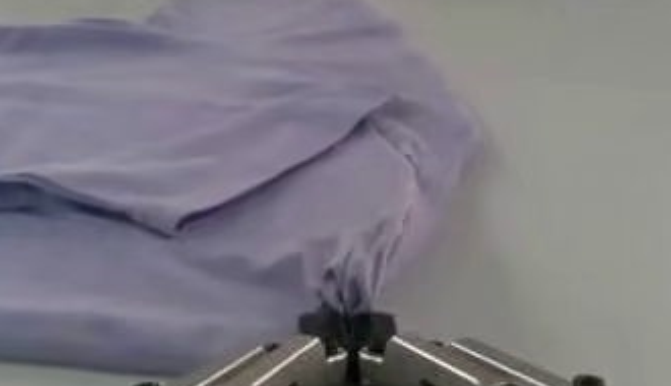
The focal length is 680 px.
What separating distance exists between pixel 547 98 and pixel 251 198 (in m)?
0.203

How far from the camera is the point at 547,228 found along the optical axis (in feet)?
1.019

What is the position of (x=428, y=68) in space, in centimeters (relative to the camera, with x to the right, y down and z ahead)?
(5.9, -8.0, 42.9)

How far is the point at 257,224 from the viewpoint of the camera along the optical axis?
0.981 ft

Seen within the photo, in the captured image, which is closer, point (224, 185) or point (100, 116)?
point (224, 185)

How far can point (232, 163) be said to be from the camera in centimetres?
33.2

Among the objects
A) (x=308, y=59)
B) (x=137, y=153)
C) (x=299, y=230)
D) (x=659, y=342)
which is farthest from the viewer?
(x=308, y=59)

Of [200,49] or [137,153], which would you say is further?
[200,49]

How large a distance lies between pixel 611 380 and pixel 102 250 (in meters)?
0.208

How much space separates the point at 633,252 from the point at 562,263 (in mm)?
34

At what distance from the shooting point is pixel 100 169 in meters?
0.320

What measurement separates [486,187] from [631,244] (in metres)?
0.072

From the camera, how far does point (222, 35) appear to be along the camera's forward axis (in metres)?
0.468

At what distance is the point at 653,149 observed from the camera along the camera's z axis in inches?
14.37

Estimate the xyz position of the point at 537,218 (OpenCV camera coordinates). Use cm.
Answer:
(9.5, 1.2, 31.8)

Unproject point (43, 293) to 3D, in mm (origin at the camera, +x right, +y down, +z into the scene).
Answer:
(-117, 40, 269)

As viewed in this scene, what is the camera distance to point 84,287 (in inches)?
10.66

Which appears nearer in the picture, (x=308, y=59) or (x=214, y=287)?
(x=214, y=287)

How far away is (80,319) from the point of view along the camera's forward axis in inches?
9.82

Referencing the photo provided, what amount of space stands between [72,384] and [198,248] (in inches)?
2.89

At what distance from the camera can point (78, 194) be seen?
12.01 inches

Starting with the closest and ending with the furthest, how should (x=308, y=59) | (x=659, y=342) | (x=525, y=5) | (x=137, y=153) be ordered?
(x=659, y=342)
(x=137, y=153)
(x=308, y=59)
(x=525, y=5)

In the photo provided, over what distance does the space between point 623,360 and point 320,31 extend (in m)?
0.304
